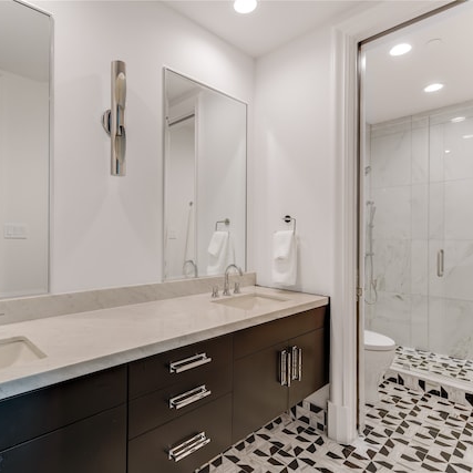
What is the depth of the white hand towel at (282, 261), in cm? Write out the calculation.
Opposite edges: (284, 230), (284, 286)
Physical span ≈ 35.6 cm
Apparent span = 286 - 230 = 56 px
Focal length ≈ 320 px
Depth = focal length · physical span / apparent span = 320 · 35.6 / 56 = 203.4 cm
